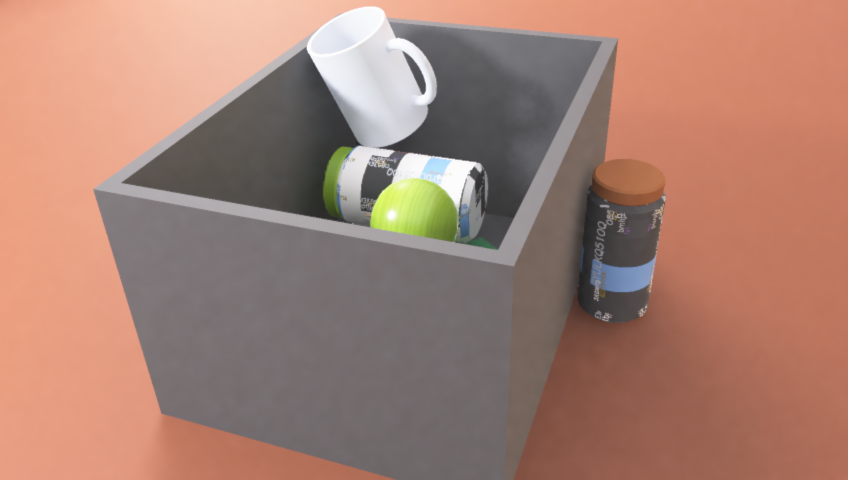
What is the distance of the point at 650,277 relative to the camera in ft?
2.377

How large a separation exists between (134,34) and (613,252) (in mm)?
1143

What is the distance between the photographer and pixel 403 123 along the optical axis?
780mm

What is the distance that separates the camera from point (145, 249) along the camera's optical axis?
1.829 ft

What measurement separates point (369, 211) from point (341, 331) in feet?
0.838

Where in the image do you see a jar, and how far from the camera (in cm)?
(620,239), 68.7 cm

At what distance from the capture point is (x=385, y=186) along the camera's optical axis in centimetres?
75.8

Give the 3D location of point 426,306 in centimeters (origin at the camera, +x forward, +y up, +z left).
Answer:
(49.3, -4.2, -0.2)

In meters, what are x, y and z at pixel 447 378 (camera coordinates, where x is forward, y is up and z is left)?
(0.521, -0.092, -0.016)

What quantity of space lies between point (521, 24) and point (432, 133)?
2.235 feet

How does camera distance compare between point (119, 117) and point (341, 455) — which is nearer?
point (341, 455)

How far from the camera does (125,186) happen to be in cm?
54.4

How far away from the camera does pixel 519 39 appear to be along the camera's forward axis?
784 millimetres

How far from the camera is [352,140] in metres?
0.910

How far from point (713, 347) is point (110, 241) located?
522mm

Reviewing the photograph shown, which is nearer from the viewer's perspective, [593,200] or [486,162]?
[593,200]

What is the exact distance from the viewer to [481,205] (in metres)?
0.784

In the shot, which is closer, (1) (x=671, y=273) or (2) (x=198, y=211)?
(2) (x=198, y=211)
